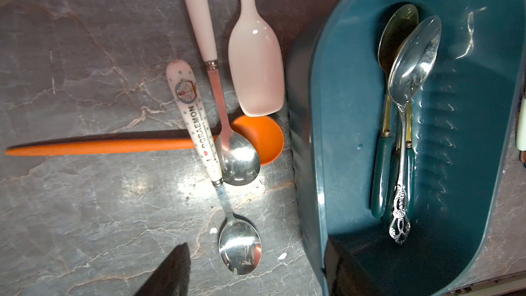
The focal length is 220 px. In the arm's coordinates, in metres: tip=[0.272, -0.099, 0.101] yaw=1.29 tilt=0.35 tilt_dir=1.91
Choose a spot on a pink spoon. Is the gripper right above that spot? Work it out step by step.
Pink spoon: pixel (254, 71)
Going straight down, the gripper lands at: (229, 173)
Offset right in the image ≈ 0.019 m
Offset up in the image ≈ 0.071 m
Image right, in the arm's axes = (cos(yaw), sin(yaw)) = (cos(1.29), sin(1.29)) = (0.277, 0.961)
Image up, in the arm's axes = (-sin(yaw), cos(yaw)) = (-0.961, 0.277)
Move = offset right × image right + offset up × image up = 0.019 × (0.277, 0.961) + 0.071 × (-0.961, 0.277) = (-0.063, 0.038) m
Target = tip + move = (0.272, -0.099) + (-0.063, 0.038) = (0.209, -0.061) m
Distance to move = √((-0.063)² + 0.038²) = 0.074 m
Lined up (within 0.02 m)? 0.074 ≥ 0.02, so no
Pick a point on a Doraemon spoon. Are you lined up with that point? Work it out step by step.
Doraemon spoon: pixel (195, 126)
Going straight down, the gripper lands at: (229, 173)
Offset right in the image ≈ -0.022 m
Offset up in the image ≈ 0.040 m
Image right, in the arm's axes = (cos(yaw), sin(yaw)) = (cos(1.29), sin(1.29)) = (0.277, 0.961)
Image up, in the arm's axes = (-sin(yaw), cos(yaw)) = (-0.961, 0.277)
Move = offset right × image right + offset up × image up = -0.022 × (0.277, 0.961) + 0.040 × (-0.961, 0.277) = (-0.045, -0.010) m
Target = tip + move = (0.272, -0.099) + (-0.045, -0.010) = (0.227, -0.109) m
Distance to move = √((-0.045)² + (-0.010)²) = 0.046 m
Lined up (within 0.02 m)? 0.046 ≥ 0.02, so no
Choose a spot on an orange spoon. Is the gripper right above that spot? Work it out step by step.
Orange spoon: pixel (118, 146)
Going straight down, the gripper lands at: (229, 173)
Offset right in the image ≈ -0.072 m
Offset up in the image ≈ 0.026 m
Image right, in the arm's axes = (cos(yaw), sin(yaw)) = (cos(1.29), sin(1.29)) = (0.277, 0.961)
Image up, in the arm's axes = (-sin(yaw), cos(yaw)) = (-0.961, 0.277)
Move = offset right × image right + offset up × image up = -0.072 × (0.277, 0.961) + 0.026 × (-0.961, 0.277) = (-0.045, -0.062) m
Target = tip + move = (0.272, -0.099) + (-0.045, -0.062) = (0.227, -0.161) m
Distance to move = √((-0.045)² + (-0.062)²) = 0.077 m
Lined up (within 0.02 m)? 0.077 ≥ 0.02, so no
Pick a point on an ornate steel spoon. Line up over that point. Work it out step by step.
Ornate steel spoon: pixel (413, 71)
Going straight down, the gripper lands at: (229, 173)
Offset right in the image ≈ 0.156 m
Offset up in the image ≈ 0.070 m
Image right, in the arm's axes = (cos(yaw), sin(yaw)) = (cos(1.29), sin(1.29)) = (0.277, 0.961)
Image up, in the arm's axes = (-sin(yaw), cos(yaw)) = (-0.961, 0.277)
Move = offset right × image right + offset up × image up = 0.156 × (0.277, 0.961) + 0.070 × (-0.961, 0.277) = (-0.024, 0.169) m
Target = tip + move = (0.272, -0.099) + (-0.024, 0.169) = (0.248, 0.070) m
Distance to move = √((-0.024)² + 0.169²) = 0.171 m
Lined up already (within 0.02 m)? 0.171 ≥ 0.02, so no
